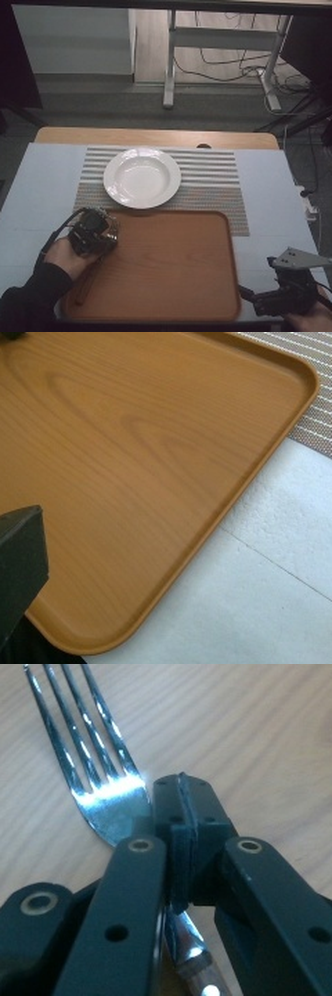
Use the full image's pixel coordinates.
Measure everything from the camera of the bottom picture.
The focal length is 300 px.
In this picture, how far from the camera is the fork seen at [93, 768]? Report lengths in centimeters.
10.5 centimeters
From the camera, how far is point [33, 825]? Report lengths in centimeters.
10.0 centimeters
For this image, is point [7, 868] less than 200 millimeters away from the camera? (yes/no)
Yes
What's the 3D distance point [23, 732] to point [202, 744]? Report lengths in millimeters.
63 millimeters
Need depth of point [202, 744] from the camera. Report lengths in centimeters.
11.3 centimeters
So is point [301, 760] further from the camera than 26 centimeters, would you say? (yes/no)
No
